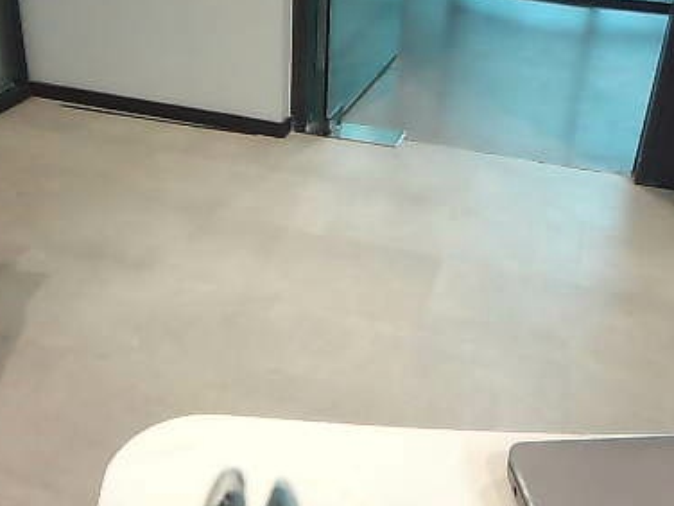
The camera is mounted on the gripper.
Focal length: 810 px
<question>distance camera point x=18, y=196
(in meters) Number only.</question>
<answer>2.149</answer>
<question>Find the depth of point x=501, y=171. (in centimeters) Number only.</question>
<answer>241.0</answer>
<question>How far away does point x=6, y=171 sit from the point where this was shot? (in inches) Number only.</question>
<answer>89.7</answer>
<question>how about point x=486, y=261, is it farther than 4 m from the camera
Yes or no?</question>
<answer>No</answer>
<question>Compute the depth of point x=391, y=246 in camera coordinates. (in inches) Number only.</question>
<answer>78.5</answer>
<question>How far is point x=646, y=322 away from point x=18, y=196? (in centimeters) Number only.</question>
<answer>157.9</answer>
